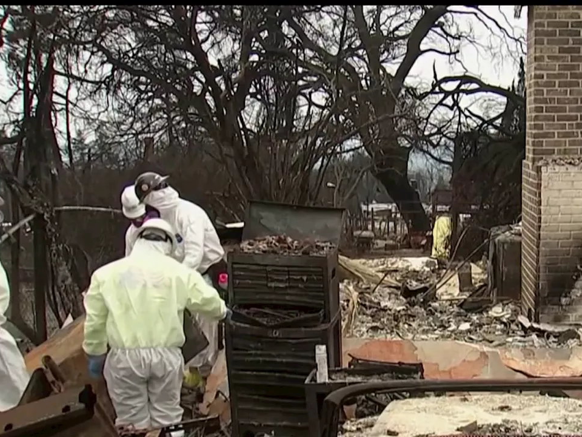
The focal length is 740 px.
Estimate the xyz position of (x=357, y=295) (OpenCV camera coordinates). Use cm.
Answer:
(80, 93, 893)

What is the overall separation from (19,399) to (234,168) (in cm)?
699

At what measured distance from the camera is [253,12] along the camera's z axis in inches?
470

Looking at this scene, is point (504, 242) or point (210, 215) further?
point (210, 215)

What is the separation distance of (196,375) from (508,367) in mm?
2601

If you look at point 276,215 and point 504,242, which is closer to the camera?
point 276,215

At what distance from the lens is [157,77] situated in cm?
1186

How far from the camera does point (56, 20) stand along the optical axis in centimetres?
1098

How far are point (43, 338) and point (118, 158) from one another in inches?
178

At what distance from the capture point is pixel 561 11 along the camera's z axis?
6.86 metres

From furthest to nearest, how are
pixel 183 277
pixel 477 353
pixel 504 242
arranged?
pixel 504 242 → pixel 477 353 → pixel 183 277

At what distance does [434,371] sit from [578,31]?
347 centimetres

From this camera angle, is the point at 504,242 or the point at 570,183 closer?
the point at 570,183

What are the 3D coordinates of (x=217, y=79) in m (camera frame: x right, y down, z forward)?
(-1.18, -2.22, 12.00)

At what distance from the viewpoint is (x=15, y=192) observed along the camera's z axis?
9.24 m

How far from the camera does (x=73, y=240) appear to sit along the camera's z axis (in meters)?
11.8

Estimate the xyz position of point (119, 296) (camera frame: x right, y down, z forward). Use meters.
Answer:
(-1.01, 0.46, 4.45)

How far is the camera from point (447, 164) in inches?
579

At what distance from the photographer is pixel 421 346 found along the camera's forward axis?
259 inches

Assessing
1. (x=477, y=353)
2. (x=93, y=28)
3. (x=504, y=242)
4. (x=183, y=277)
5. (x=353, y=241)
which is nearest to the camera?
(x=183, y=277)

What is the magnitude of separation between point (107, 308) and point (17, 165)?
690 centimetres

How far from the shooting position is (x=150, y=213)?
6.44 m

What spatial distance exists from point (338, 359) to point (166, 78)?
7.60 m
